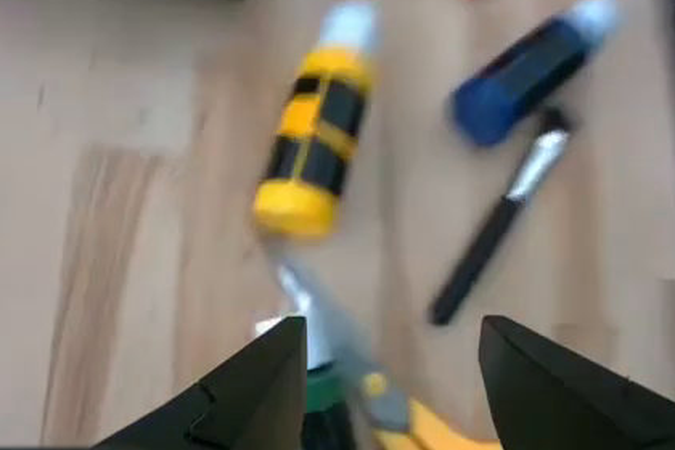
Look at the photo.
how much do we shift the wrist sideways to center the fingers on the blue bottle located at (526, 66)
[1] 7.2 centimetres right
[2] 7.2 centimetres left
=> 1
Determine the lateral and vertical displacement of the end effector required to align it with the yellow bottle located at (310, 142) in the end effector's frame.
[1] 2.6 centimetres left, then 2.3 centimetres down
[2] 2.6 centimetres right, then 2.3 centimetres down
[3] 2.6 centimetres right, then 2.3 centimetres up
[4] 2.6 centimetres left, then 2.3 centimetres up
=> 4
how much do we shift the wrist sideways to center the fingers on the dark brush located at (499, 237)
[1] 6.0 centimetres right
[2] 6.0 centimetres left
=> 1
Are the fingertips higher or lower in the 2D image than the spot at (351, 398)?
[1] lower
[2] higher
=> 2
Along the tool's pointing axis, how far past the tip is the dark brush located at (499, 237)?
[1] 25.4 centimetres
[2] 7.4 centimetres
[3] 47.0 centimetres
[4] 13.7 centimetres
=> 4
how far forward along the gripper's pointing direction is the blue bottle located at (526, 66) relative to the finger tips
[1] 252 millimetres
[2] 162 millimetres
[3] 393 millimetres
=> 2
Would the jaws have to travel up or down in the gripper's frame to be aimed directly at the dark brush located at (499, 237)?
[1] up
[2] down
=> 2
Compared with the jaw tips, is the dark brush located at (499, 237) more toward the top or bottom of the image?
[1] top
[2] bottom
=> 1
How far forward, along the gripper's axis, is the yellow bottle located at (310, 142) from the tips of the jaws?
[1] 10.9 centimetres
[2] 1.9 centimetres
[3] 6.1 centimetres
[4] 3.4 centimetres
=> 1
